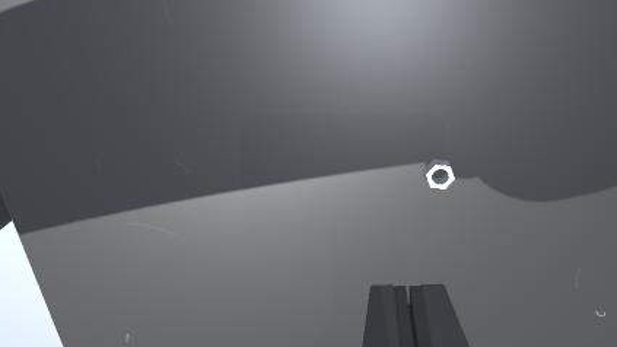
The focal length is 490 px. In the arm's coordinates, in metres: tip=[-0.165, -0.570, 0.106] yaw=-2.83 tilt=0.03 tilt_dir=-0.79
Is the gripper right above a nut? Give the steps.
Nut: pixel (439, 181)
Spot straight below the gripper: (389, 173)
Error right in the picture: about 0.019 m
Error up in the picture: about -0.003 m
Picture right, in the arm's axes = (cos(yaw), sin(yaw)) = (cos(-2.83), sin(-2.83)) = (-0.952, -0.307)
Picture up, in the arm's axes = (-sin(yaw), cos(yaw)) = (0.307, -0.952)
Move = error right * picture right + error up * picture up = 0.019 * (-0.952, -0.307) + (-0.003) * (0.307, -0.952) = (-0.019, -0.003) m
New position = tip + move = (-0.165, -0.570) + (-0.019, -0.003) = (-0.184, -0.573) m
Length of the move = sqrt((-0.019)^2 + (-0.003)^2) = 0.019 m
Lined up (within 0.02 m)? 0.019 < 0.02, so yes
